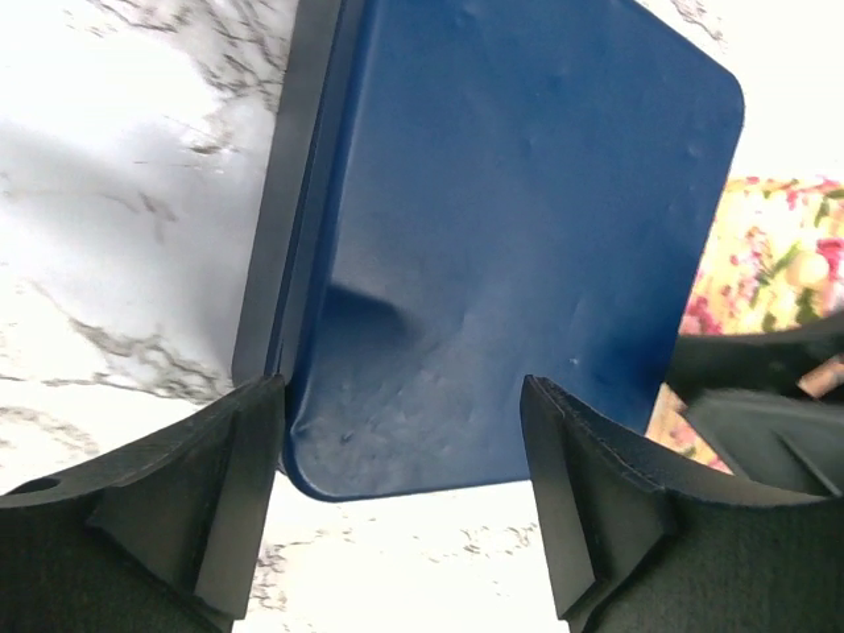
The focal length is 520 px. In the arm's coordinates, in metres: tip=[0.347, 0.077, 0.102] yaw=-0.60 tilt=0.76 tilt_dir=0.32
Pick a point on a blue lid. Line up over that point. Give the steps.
Blue lid: pixel (514, 165)
Where the gripper would land: (378, 369)
Offset right in the picture ≈ 0.050 m
Offset up in the picture ≈ 0.061 m
Picture right, in the arm's axes = (cos(yaw), sin(yaw)) = (cos(-0.60), sin(-0.60)) = (0.825, -0.565)
Picture up, in the arm's axes = (-sin(yaw), cos(yaw)) = (0.565, 0.825)
Move = offset right · picture right + offset up · picture up = 0.050 · (0.825, -0.565) + 0.061 · (0.565, 0.825) = (0.076, 0.022) m
Target = tip + move = (0.347, 0.077) + (0.076, 0.022) = (0.423, 0.099) m
Length of the move = √(0.076² + 0.022²) = 0.079 m
Lined up already (within 0.02 m)? 0.079 ≥ 0.02, so no
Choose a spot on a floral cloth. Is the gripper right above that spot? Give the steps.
Floral cloth: pixel (772, 271)
Where the gripper would land: (378, 369)
Offset right in the picture ≈ 0.340 m
Offset up in the picture ≈ -0.012 m, ignoring height (the point only appears above the landing spot because of the viewpoint)
Picture right, in the arm's axes = (cos(yaw), sin(yaw)) = (cos(-0.60), sin(-0.60)) = (0.825, -0.565)
Picture up, in the arm's axes = (-sin(yaw), cos(yaw)) = (0.565, 0.825)
Move = offset right · picture right + offset up · picture up = 0.340 · (0.825, -0.565) + (-0.012) · (0.565, 0.825) = (0.274, -0.202) m
Target = tip + move = (0.347, 0.077) + (0.274, -0.202) = (0.621, -0.125) m
Length of the move = √(0.274² + (-0.202)²) = 0.340 m
Lined up (within 0.02 m)? 0.340 ≥ 0.02, so no
